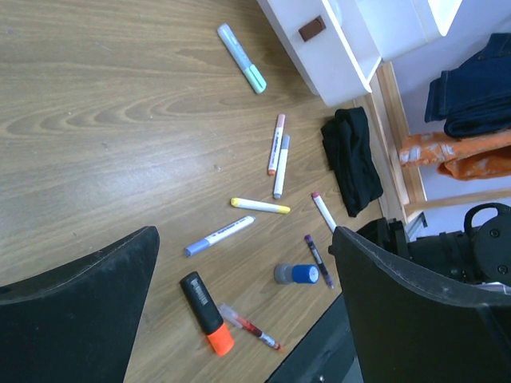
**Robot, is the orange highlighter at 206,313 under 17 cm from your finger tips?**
No.

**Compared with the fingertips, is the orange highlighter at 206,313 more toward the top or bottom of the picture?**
Bottom.

